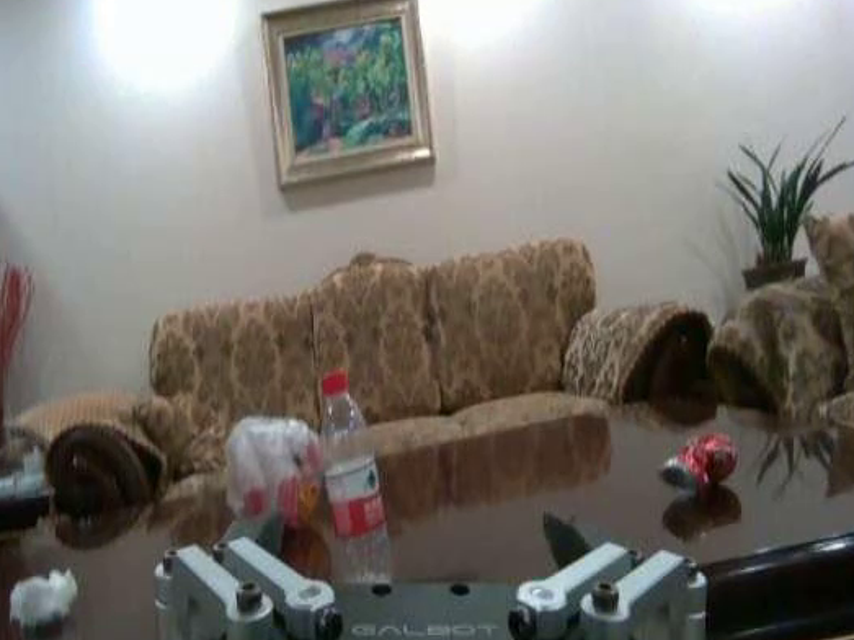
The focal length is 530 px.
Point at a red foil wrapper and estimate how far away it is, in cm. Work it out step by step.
Location: (707, 459)
Opposite edges: (677, 485), (730, 440)
Apparent size = √((730 - 677)² + (485 - 440)²) = 70 px
Physical size ≈ 9.4 cm
Depth = focal length · physical size / apparent size = 530 · 9.4 / 70 = 71.2 cm
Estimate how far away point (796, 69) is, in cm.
275.6
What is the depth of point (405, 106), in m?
2.728
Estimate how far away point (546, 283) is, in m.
2.414
